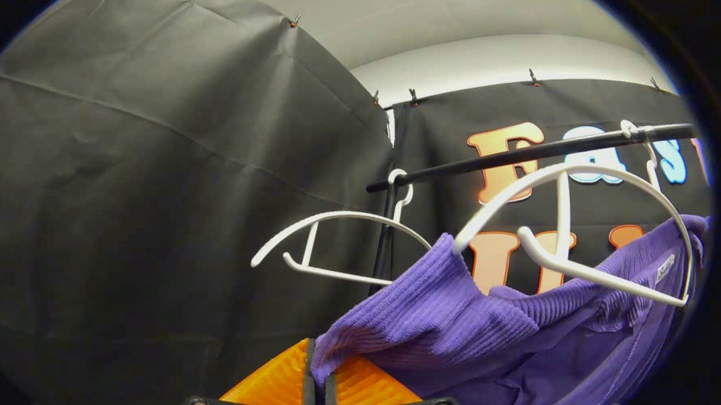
| depth to the black rail at (533, 155) | 24.2cm. |
| depth to the black upright post at (383, 239) | 38.7cm. |
| depth to pixel (466, 197) | 80.0cm. |
| depth to pixel (477, 141) | 82.8cm. |
